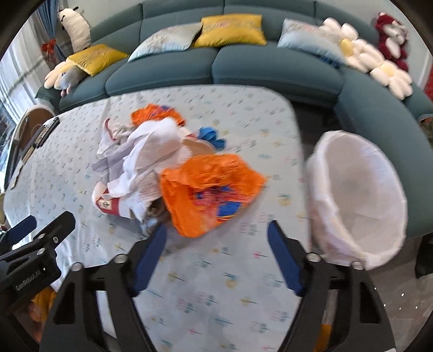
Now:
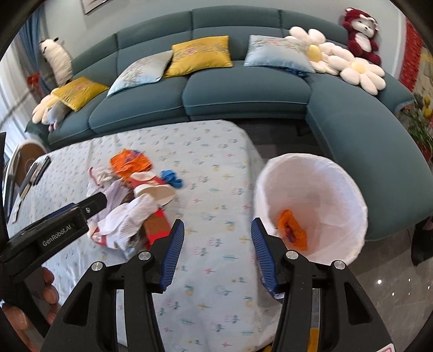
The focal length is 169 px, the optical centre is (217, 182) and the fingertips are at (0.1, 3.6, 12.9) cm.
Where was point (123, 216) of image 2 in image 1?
[144, 172]
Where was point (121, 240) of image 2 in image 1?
[139, 205]
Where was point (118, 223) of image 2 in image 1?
[138, 182]
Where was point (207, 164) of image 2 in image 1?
[254, 128]
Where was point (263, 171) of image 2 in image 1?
[320, 142]
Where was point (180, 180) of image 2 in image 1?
[222, 140]
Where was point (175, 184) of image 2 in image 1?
[217, 144]
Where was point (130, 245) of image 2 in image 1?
[149, 214]
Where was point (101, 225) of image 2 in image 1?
[112, 186]
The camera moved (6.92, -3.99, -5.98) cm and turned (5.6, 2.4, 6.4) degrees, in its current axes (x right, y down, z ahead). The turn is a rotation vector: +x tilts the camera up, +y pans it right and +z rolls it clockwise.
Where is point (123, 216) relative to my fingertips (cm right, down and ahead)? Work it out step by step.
Same point in image 1: (144, 172)
Lens distortion: too large to triangulate
Estimated depth: about 24.9 cm
Right of the camera: about -16.0 cm
Down from the camera: about 5.8 cm
From the fingertips = (right, down, depth) - fingertips = (-16.0, 5.8, 24.9) - (0.1, 3.6, 12.9) = (-16.1, 2.2, 12.0) cm
Between the fingers? no
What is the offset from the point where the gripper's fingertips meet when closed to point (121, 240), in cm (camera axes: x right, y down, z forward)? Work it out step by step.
Same point in image 1: (139, 205)
Lens distortion: too large to triangulate
Estimated depth: about 23.0 cm
Right of the camera: about -15.7 cm
Down from the camera: about 9.5 cm
From the fingertips = (right, down, depth) - fingertips = (-15.7, 9.5, 23.0) - (0.1, 3.6, 12.9) = (-15.8, 5.9, 10.1) cm
Between the fingers? no
